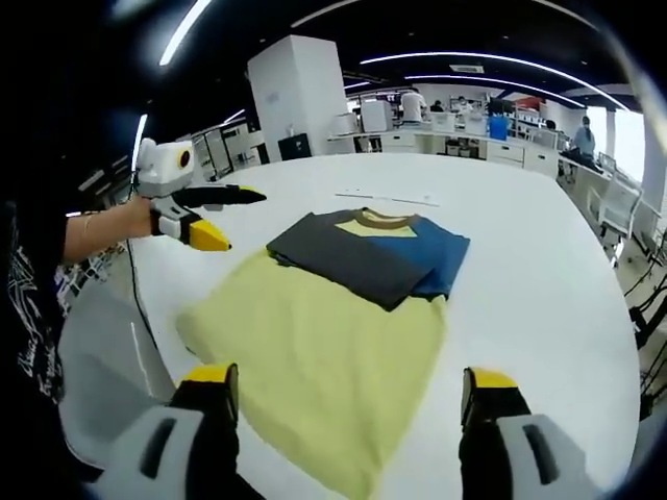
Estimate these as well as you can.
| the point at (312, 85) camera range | 215.9 cm |
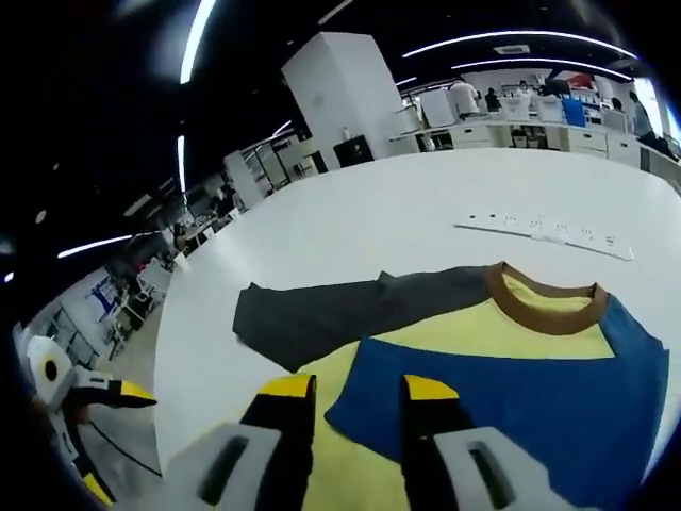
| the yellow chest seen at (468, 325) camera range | 17.6 cm |
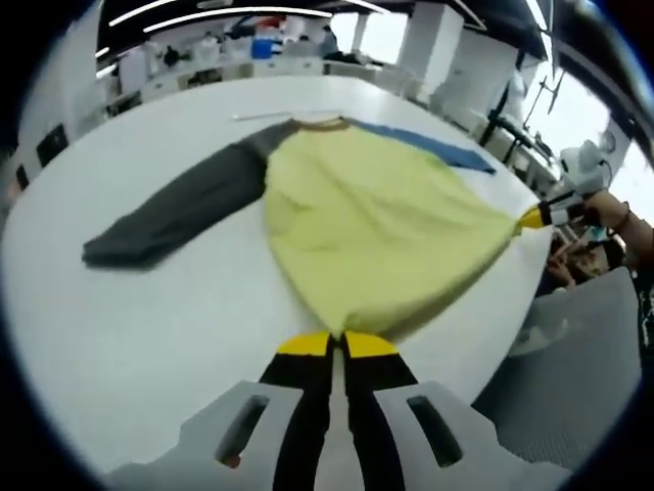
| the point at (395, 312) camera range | 14.9 cm |
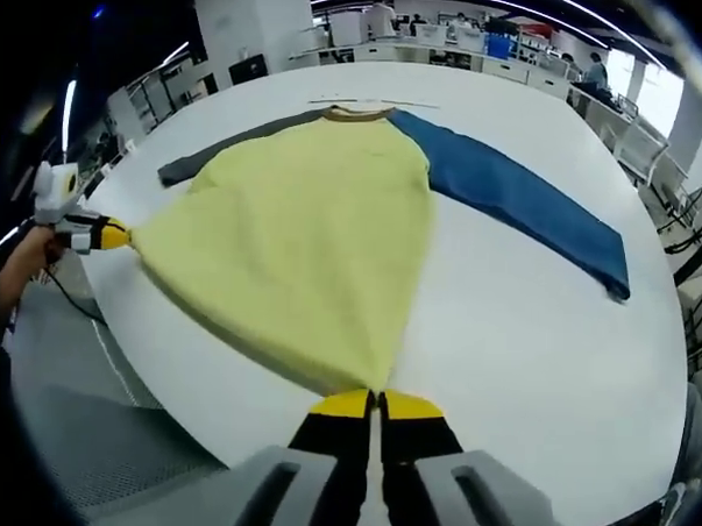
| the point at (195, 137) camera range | 51.8 cm |
